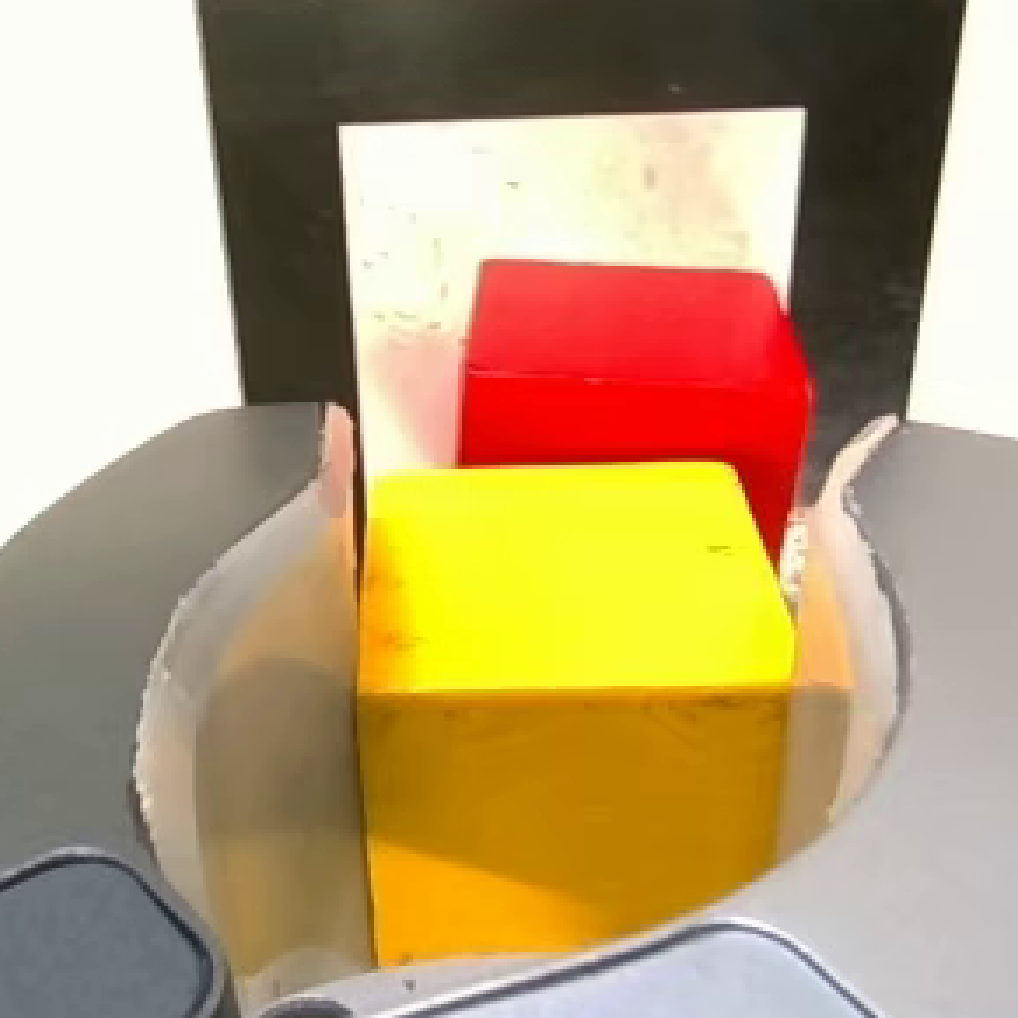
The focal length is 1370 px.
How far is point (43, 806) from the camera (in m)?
0.078
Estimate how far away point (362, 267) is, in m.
0.190
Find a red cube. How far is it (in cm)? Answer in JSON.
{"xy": [634, 376], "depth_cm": 15.5}
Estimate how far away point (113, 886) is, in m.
0.072
